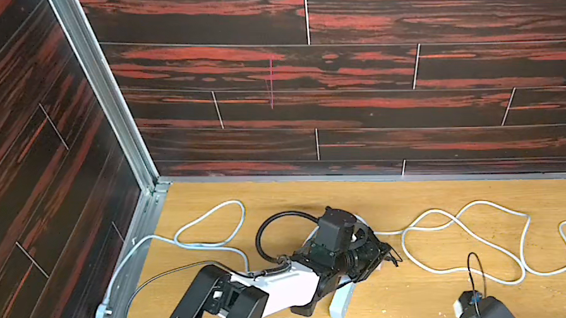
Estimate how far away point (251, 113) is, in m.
1.062
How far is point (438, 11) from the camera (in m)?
0.897
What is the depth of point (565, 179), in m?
1.239
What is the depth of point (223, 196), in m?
1.201
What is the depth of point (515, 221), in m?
1.113
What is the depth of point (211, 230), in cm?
111.7
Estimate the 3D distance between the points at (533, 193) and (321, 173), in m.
0.565
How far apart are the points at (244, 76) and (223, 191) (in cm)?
33.4
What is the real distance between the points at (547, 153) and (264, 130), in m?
0.733
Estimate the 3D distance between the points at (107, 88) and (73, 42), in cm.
11.2
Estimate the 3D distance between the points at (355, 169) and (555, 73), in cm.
52.5
